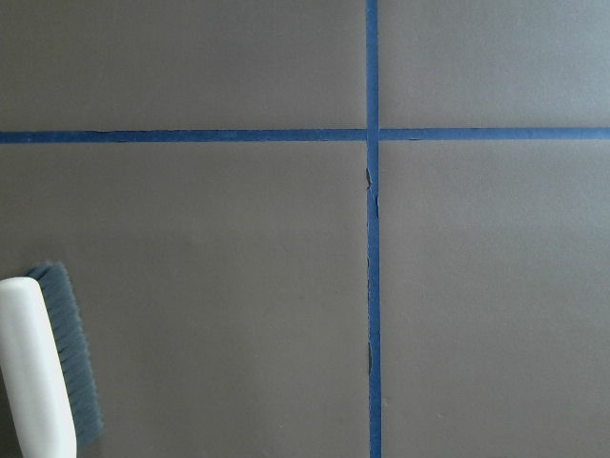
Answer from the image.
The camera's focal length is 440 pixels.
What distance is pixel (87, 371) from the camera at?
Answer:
14.4 inches
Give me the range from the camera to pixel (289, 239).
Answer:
14.7 inches
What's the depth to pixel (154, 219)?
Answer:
14.5 inches
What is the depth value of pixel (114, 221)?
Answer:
14.4 inches
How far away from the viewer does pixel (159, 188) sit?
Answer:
14.5 inches
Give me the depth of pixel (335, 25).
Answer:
14.6 inches
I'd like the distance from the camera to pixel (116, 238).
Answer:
14.4 inches
